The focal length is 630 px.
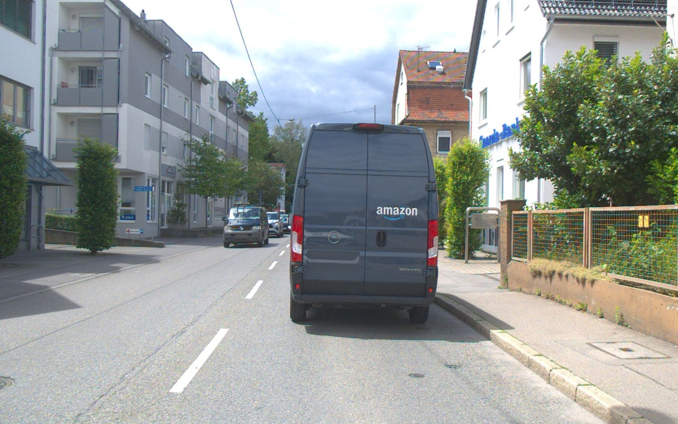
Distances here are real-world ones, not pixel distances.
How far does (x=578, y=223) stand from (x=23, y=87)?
69.9 feet

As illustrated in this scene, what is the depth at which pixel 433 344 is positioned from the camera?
7.83m

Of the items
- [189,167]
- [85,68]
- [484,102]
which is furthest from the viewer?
[189,167]

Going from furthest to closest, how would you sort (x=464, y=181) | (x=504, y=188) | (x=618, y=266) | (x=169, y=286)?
(x=504, y=188) → (x=464, y=181) → (x=169, y=286) → (x=618, y=266)

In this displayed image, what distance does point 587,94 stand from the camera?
1124cm

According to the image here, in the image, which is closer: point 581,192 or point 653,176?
point 653,176

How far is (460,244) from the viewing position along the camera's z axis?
21.3 metres

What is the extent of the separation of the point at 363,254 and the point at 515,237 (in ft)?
18.8

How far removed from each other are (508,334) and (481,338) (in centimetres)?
50

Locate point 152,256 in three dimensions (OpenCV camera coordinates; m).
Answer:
(-7.07, 1.58, 24.00)

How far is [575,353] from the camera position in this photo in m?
6.80

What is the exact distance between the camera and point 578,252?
402 inches

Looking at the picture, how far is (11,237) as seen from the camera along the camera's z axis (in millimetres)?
16901

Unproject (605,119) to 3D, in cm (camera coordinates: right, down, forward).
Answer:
(412, -136, 980)

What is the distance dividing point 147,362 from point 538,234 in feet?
25.6

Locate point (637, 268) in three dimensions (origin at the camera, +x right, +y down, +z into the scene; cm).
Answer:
(390, 70, 828)

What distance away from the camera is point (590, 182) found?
9988mm

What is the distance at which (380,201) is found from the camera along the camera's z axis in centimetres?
825

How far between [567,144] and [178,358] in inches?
286

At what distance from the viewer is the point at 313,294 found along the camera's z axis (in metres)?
8.18

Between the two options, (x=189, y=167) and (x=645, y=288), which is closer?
(x=645, y=288)

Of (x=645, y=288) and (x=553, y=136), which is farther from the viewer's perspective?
(x=553, y=136)

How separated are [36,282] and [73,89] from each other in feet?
80.7
